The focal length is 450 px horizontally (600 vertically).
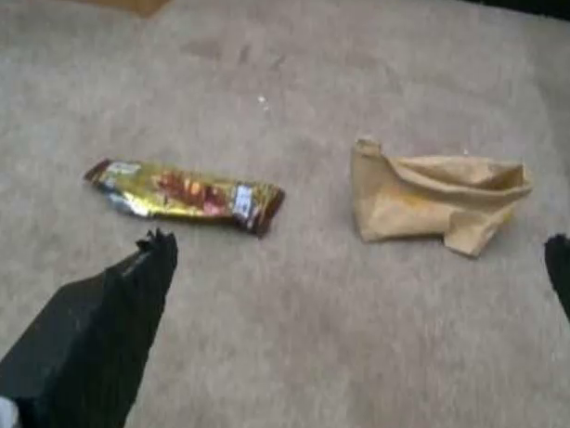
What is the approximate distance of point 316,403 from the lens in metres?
0.340

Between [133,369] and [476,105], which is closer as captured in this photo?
[133,369]

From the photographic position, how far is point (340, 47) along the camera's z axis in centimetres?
77.7

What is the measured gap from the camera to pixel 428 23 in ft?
2.848

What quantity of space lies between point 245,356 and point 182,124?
30.0cm

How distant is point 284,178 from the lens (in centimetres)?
52.8

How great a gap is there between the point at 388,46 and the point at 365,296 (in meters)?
0.476

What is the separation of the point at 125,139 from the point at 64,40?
26.8 cm

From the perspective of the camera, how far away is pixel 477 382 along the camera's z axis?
353mm

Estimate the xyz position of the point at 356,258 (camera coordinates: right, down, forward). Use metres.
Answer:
(0.071, 0.033, 0.446)

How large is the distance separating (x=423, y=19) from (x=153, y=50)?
1.658ft

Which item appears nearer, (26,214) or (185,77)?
(26,214)

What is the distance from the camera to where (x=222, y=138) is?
0.579m

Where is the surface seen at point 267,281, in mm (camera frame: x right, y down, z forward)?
(-15, 48, 423)

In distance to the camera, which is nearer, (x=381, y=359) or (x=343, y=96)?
(x=381, y=359)

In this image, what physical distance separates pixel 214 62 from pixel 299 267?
375 mm

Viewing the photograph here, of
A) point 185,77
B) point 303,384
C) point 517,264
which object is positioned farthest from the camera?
point 185,77

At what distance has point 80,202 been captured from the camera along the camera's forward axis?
490mm

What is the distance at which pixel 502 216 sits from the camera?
0.439 meters

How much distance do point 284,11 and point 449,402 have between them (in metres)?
0.673

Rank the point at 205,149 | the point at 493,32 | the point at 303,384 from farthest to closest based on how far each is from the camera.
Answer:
1. the point at 493,32
2. the point at 205,149
3. the point at 303,384

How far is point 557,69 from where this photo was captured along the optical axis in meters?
0.765

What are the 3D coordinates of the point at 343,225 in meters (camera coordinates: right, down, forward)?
(0.062, 0.009, 0.477)
